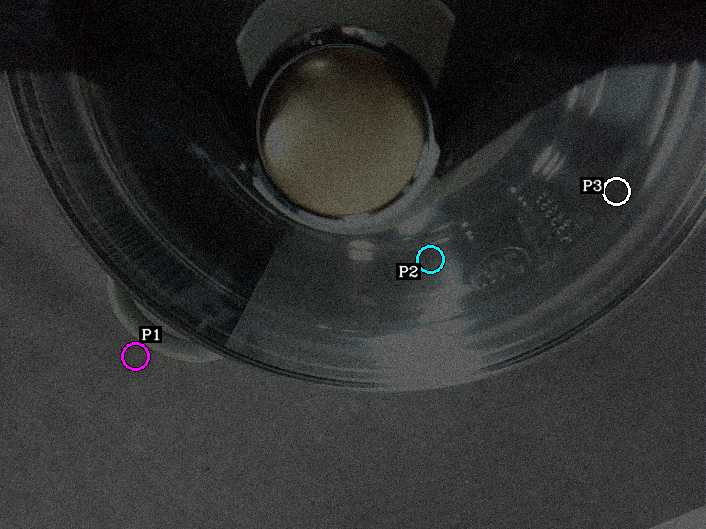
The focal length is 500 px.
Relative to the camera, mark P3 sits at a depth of 18 centimetres.
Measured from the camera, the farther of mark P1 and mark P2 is mark P1.
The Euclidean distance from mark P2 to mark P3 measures 8 centimetres.
